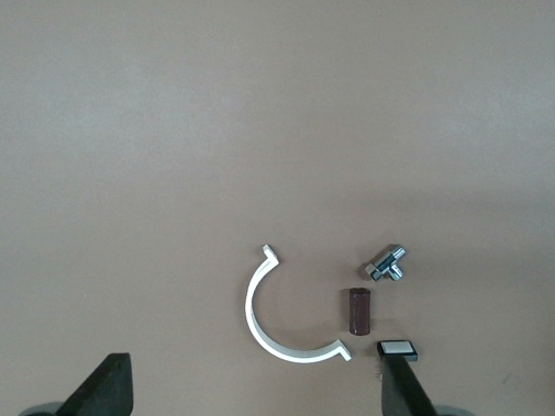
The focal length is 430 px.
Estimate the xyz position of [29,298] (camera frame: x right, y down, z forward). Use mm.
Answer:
(-354, 129, 606)

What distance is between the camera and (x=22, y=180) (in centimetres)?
58.4

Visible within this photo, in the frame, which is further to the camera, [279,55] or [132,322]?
[132,322]

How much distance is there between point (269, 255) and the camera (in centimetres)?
57.7

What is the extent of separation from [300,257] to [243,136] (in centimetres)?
18.4

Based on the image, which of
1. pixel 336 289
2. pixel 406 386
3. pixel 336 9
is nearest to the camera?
pixel 406 386

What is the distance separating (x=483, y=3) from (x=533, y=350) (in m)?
0.49

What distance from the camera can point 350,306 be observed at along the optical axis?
0.60m

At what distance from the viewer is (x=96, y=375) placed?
132 mm

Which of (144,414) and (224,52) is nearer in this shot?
(224,52)

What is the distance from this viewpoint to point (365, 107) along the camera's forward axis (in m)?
0.57

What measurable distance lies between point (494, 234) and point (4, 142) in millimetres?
685

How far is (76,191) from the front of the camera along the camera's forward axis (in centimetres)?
58.6

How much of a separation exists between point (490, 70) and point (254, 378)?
0.54 meters

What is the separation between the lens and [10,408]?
62.8 centimetres

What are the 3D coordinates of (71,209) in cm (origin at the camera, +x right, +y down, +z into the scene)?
(-28.3, 0.2, 58.9)

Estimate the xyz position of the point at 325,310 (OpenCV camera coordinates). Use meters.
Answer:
(0.069, 0.147, 0.606)

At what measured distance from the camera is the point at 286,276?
60.0 centimetres

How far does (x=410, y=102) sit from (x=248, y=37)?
0.23m

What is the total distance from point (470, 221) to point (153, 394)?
524 millimetres

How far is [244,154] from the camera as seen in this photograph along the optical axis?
0.58 m

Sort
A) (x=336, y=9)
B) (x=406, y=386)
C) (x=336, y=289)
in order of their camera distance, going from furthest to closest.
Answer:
(x=336, y=289) → (x=336, y=9) → (x=406, y=386)

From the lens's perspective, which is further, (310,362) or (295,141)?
(310,362)
